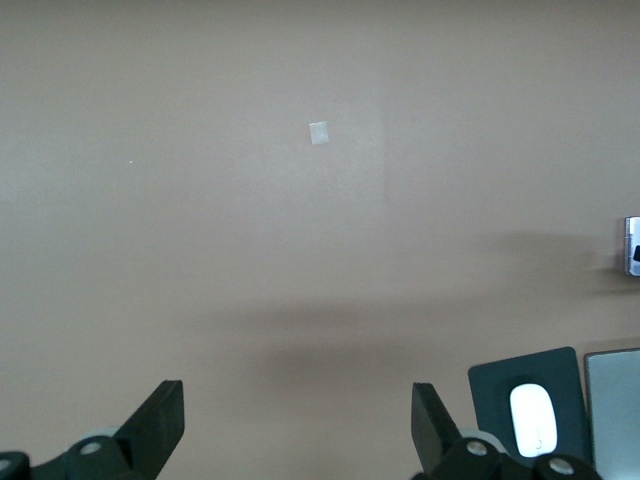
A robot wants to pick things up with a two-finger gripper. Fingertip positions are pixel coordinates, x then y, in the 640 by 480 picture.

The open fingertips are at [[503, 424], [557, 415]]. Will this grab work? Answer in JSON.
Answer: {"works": true}

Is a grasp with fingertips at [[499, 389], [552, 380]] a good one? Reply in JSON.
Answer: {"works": false, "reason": "slips"}

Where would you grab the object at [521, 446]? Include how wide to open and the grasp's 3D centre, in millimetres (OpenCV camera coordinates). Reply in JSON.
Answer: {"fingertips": [[503, 418], [556, 411]], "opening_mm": 79, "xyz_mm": [308, 255, 573]}

